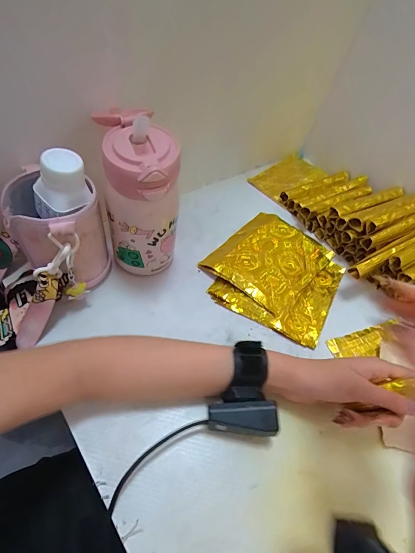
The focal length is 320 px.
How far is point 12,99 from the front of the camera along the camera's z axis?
0.284m

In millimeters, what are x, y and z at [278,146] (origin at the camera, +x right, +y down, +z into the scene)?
(119, -219, 598)

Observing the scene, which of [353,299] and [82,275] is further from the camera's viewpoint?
[353,299]

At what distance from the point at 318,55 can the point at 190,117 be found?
19.3cm

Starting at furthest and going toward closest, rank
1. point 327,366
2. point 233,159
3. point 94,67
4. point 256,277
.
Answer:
1. point 233,159
2. point 256,277
3. point 327,366
4. point 94,67

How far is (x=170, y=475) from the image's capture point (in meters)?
0.302

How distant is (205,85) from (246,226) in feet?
0.638

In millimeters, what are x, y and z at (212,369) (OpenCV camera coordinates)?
(4, 94, 315)

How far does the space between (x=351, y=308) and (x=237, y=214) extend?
222 mm

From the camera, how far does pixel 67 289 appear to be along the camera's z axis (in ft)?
1.212

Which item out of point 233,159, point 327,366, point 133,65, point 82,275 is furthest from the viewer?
point 233,159

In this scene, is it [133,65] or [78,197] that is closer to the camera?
[133,65]

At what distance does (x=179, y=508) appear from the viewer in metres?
0.287

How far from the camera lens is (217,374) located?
0.317m

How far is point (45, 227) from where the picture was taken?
0.321 meters

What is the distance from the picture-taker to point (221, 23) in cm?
32.8

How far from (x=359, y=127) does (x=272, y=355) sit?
19.90 inches

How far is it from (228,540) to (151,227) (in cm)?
32.0

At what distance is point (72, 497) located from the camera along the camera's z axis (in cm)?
37.7

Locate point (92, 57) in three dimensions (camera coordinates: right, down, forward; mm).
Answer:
(-84, -156, 249)

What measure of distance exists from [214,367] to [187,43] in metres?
0.299

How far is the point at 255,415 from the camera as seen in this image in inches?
12.23

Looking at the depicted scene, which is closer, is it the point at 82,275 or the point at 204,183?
the point at 82,275
